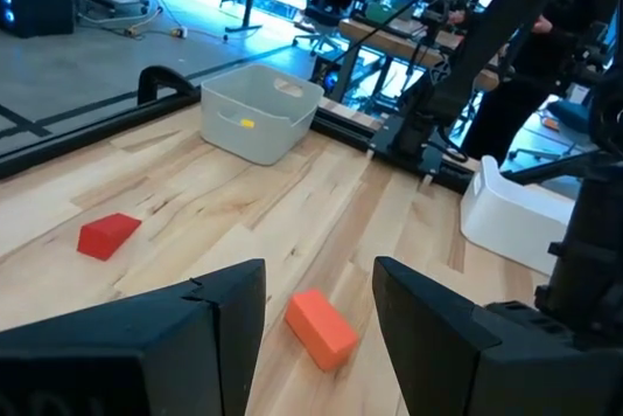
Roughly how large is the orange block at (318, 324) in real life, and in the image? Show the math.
True size ≈ 7.1 cm
Endpoints: (295, 293), (347, 363)
Size in pixels = √((347 − 295)² + (363 − 293)²) = 87 px
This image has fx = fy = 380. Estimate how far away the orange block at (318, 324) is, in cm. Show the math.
Distance from the camera = focal length × true size ÷ size in pixels = 380 × 7.1 ÷ 87 = 31.0 cm
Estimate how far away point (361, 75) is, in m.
2.54
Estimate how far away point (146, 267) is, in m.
0.35
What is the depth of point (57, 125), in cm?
203.2
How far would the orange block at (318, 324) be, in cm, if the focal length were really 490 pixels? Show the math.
Distance from the camera = focal length × true size ÷ size in pixels = 490 × 7.1 ÷ 87 = 40.0 cm
